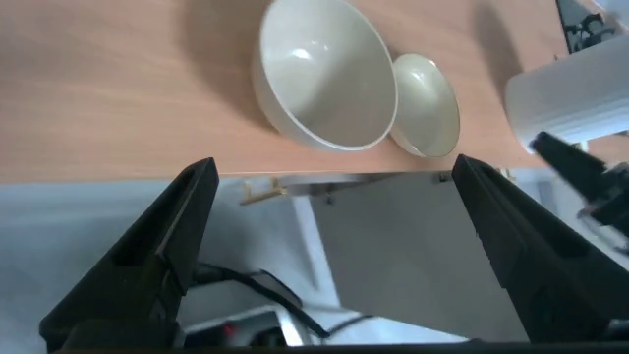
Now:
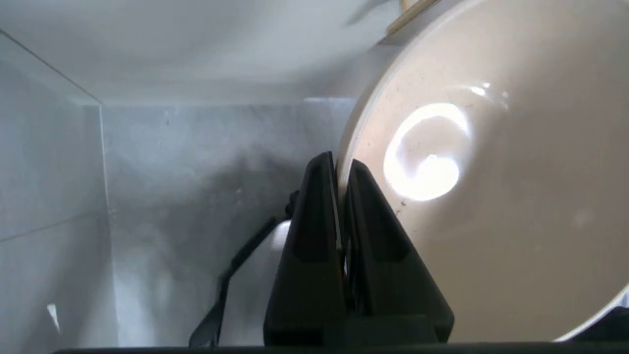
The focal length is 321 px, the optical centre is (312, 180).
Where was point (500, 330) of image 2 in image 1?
out of view
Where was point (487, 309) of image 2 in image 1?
out of view
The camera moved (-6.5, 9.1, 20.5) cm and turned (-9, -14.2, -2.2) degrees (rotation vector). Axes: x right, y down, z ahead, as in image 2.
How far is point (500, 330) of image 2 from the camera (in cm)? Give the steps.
Same point in image 1: out of view, so can't triangulate
Depth ≈ 13.6 cm
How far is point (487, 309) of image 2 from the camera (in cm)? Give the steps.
Same point in image 1: out of view, so can't triangulate
Depth ≈ 14.3 cm
